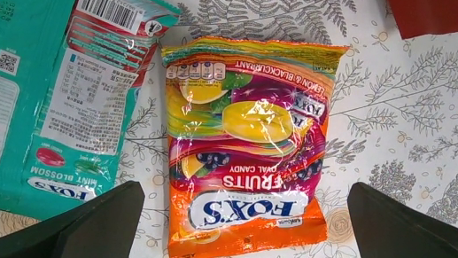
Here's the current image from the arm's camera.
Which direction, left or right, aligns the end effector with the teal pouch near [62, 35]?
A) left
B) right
A)
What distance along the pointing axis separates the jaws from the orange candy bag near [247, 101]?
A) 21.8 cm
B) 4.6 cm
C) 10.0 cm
C)
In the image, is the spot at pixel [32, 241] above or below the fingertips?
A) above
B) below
B)
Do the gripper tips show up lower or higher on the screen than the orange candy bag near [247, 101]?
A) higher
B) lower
B)
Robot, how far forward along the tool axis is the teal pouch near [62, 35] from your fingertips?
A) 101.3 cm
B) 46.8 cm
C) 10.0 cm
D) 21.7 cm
C)
